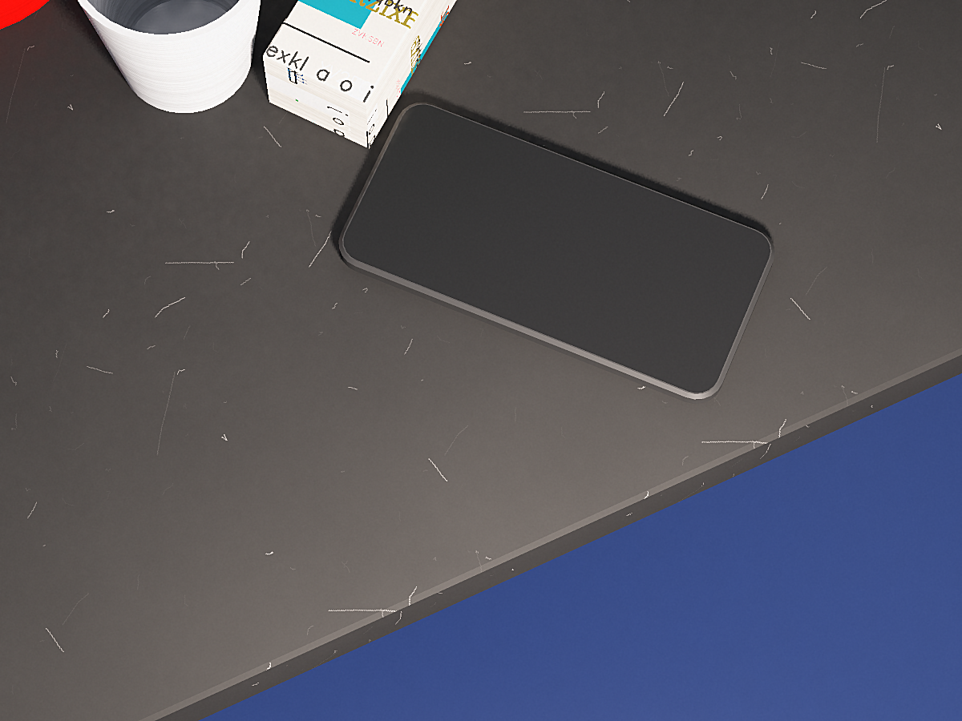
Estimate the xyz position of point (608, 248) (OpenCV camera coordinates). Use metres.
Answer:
(0.050, -0.044, 0.980)

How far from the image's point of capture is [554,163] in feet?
3.259

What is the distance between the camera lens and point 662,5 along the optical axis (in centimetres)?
103.0

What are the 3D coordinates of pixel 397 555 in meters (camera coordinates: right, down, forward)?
(-0.032, 0.073, 0.941)

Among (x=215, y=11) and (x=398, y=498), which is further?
(x=215, y=11)

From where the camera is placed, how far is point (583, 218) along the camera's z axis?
0.985 m

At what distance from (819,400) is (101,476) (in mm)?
277

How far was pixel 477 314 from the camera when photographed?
97.1cm

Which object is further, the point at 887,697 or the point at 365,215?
the point at 887,697

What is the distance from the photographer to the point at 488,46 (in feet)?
3.353

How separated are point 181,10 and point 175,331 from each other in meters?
0.140

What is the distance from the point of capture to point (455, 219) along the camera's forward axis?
984 mm

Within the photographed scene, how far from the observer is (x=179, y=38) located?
3.056ft

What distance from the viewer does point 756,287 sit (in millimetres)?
975

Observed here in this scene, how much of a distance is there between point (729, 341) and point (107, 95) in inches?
10.63

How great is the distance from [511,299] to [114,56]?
18.1 cm

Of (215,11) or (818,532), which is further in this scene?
(818,532)
